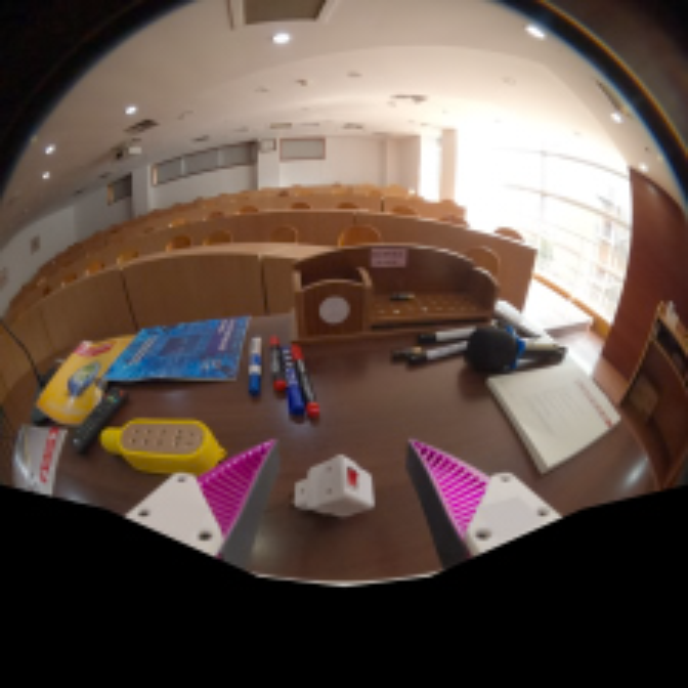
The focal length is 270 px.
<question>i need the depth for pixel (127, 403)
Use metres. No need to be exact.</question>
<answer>0.31m.</answer>
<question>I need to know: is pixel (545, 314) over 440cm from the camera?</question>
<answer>No.</answer>
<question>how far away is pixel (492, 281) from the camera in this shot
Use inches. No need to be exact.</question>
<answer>19in.</answer>
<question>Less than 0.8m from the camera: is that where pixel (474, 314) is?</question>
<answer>Yes.</answer>
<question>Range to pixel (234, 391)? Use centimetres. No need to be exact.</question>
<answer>36cm.</answer>
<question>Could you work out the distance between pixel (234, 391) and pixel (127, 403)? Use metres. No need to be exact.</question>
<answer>0.20m.</answer>
